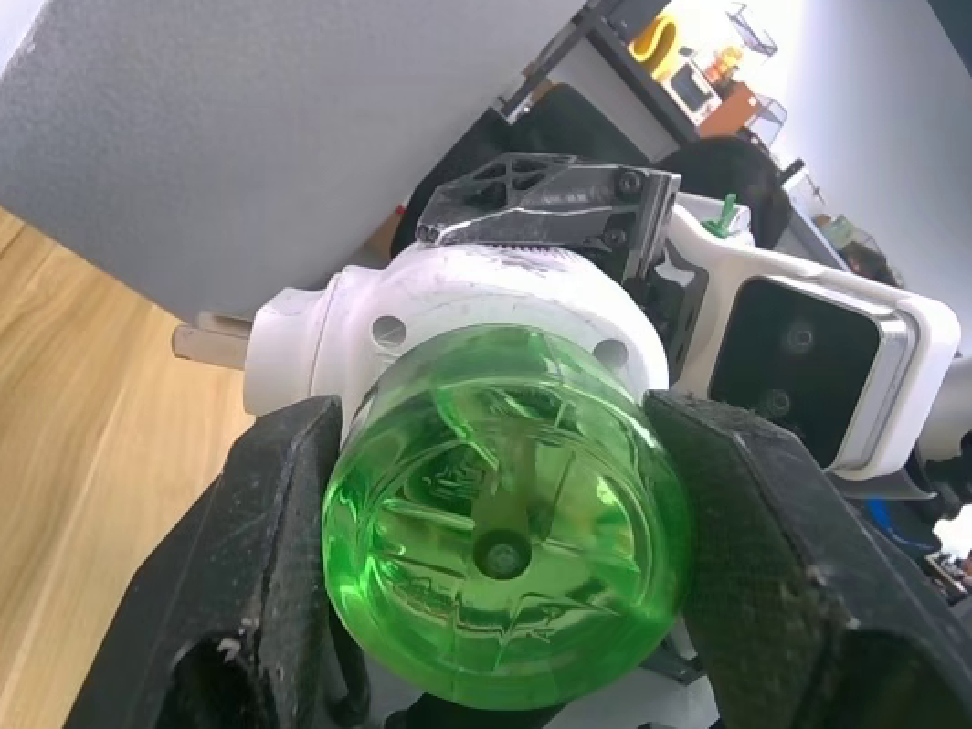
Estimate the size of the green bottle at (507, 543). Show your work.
Real size: about 4.8 cm
Endpoints: (507, 326), (507, 707)
Size in the image = 707 - 326 = 381 px
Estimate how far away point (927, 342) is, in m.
0.162
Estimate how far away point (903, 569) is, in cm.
6.1
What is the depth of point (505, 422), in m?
0.081
